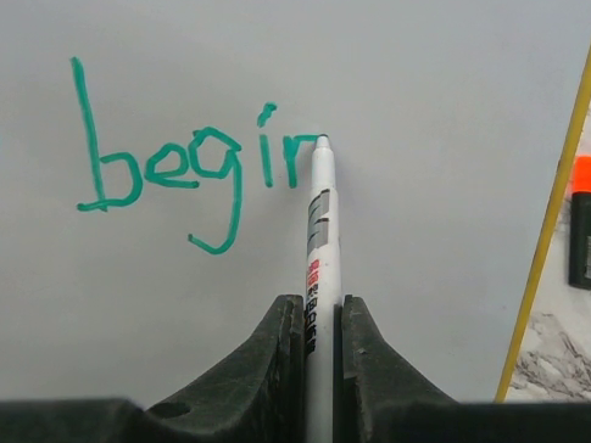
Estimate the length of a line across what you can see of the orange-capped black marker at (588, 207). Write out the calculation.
True size ~ 10.6 cm
Opposite edges: (585, 289), (590, 156)
Size in the image = sqrt((590 - 585)**2 + (289 - 156)**2) = 133 px
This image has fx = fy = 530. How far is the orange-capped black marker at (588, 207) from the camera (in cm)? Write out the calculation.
Depth = focal length * true size / size in the image = 530 * 10.6 / 133 = 42.2 cm
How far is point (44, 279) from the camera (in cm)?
20.5
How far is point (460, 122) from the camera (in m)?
0.20
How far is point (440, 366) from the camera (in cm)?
28.7
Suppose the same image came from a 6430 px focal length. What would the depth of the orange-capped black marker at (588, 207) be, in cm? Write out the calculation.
Depth = focal length * true size / size in the image = 6430 * 10.6 / 133 = 512.5 cm
